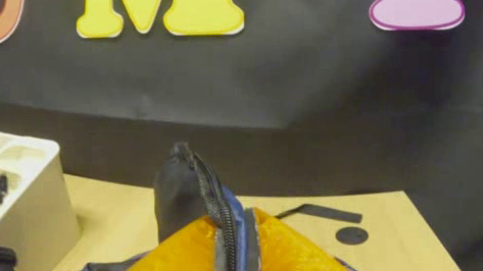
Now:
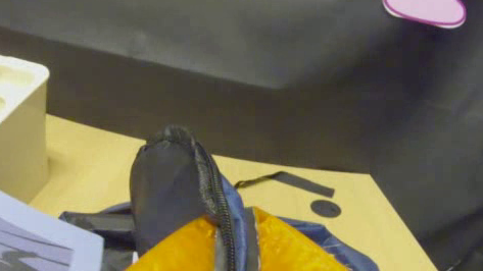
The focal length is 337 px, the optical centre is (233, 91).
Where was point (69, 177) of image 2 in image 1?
[100, 233]
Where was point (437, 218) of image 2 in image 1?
[482, 223]
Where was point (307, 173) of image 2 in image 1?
[333, 201]
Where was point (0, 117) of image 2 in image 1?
[18, 192]
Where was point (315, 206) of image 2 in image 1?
[340, 234]
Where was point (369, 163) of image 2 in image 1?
[399, 180]
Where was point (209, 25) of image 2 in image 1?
[207, 76]
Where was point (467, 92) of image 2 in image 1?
out of view
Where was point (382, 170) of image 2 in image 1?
[414, 186]
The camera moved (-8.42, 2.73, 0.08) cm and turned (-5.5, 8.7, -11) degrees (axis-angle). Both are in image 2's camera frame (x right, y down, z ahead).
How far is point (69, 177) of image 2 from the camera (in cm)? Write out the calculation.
Match in image 1: (100, 233)
Lens distortion: too large to triangulate
Depth by eye ≈ 47.6 cm
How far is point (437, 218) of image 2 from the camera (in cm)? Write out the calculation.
Match in image 1: (482, 223)
Lens distortion: too large to triangulate
Depth by eye ≈ 62.4 cm
